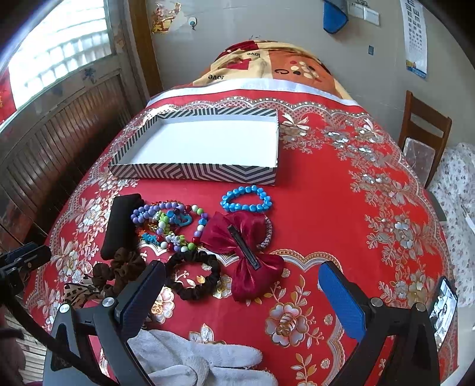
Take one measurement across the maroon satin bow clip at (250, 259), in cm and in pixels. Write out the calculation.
Real size: about 9.7 cm
Edges: (225, 215), (267, 289)
Size in pixels = sqrt((267 - 225)^2 + (289 - 215)^2) = 85 px
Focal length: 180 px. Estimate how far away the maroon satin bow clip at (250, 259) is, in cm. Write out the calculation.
Distance = focal length * real size / size in pixels = 180 * 9.7 / 85 = 20.5 cm
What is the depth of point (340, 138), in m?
0.362
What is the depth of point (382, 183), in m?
0.270
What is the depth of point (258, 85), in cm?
44.2
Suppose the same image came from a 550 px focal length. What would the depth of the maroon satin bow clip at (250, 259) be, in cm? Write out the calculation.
Distance = focal length * real size / size in pixels = 550 * 9.7 / 85 = 62.8 cm
